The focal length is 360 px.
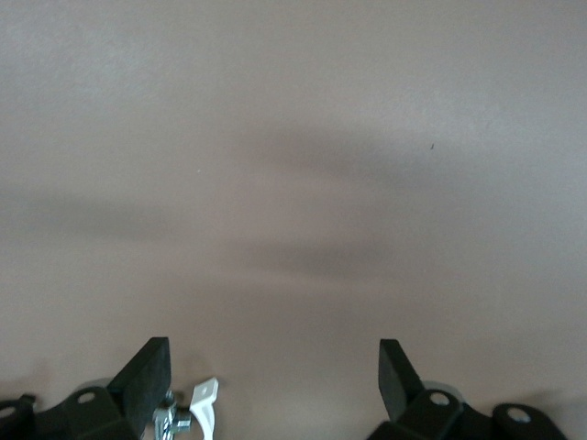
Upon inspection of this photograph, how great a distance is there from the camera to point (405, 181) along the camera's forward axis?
323 mm

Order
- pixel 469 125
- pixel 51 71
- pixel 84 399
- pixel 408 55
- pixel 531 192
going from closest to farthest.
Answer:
pixel 84 399 → pixel 51 71 → pixel 408 55 → pixel 469 125 → pixel 531 192

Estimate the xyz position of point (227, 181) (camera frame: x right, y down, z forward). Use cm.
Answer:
(-5.8, -3.5, 29.7)

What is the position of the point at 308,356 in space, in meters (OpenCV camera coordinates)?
(0.013, 0.137, 0.366)

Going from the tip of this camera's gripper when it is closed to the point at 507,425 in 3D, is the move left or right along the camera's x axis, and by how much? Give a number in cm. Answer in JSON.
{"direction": "right", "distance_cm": 6.5}

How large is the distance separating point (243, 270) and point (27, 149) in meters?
0.192

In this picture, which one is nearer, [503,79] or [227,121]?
[227,121]

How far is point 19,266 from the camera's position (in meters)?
0.291

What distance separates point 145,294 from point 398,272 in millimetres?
239

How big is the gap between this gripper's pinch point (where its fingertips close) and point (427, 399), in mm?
78

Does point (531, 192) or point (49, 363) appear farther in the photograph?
point (531, 192)

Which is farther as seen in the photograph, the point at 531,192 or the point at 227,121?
the point at 531,192

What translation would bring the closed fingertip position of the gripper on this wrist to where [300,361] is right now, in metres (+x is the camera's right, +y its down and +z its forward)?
(0.014, 0.080, 0.203)

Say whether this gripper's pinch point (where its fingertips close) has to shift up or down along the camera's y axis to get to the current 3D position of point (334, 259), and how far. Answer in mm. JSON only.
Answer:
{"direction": "up", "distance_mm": 28}

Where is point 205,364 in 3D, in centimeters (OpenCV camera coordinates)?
(-8.9, 13.9, 34.9)

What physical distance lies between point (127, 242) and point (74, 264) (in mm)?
48

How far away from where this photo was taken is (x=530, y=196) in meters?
0.351

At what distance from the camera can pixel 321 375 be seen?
0.377 metres

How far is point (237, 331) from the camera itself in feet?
1.126

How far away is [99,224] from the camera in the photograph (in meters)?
0.291

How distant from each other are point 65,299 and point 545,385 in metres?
0.546

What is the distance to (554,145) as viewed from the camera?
1.107ft

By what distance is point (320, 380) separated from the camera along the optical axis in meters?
0.379

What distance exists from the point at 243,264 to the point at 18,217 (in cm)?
18.2

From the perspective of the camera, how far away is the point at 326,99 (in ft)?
0.948

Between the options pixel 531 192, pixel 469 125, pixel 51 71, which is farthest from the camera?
pixel 531 192

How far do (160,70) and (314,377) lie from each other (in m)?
0.323
